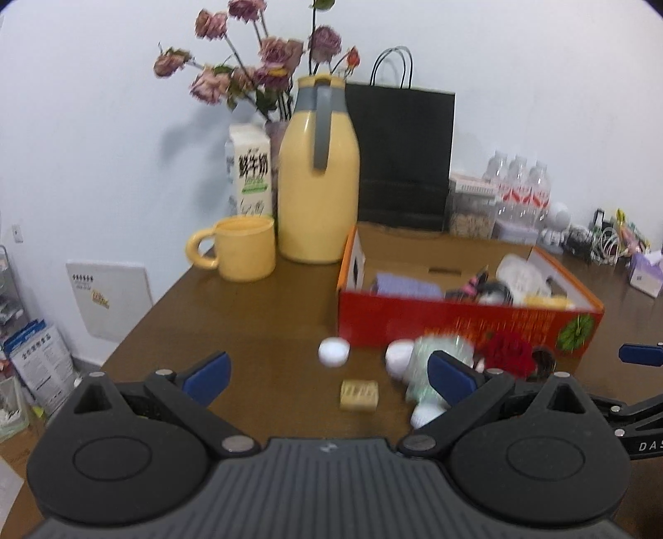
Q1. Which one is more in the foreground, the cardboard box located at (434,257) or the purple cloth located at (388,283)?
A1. The purple cloth

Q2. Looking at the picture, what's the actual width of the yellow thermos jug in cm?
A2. 13.0cm

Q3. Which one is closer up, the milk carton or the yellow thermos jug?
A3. The yellow thermos jug

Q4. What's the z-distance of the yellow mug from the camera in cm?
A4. 42.9cm

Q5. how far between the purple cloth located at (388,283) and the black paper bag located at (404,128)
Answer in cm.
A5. 33.5cm

